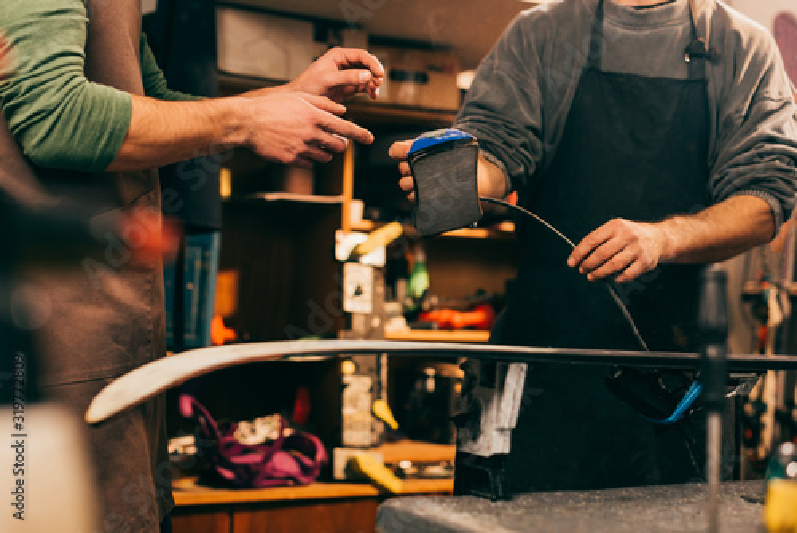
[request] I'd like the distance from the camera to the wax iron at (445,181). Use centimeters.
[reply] I'd estimate 223.4 centimeters.
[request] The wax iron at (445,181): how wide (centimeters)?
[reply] About 11.4 centimeters, judging by the image.
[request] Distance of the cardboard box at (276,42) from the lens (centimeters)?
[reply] Somewhere near 370.3 centimeters.
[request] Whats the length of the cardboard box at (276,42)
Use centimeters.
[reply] Looks like 46.6 centimeters.
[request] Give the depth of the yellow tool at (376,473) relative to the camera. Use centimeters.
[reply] Close to 351.3 centimeters.
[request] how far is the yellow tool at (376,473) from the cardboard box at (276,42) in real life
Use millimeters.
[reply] Around 1360 millimeters.
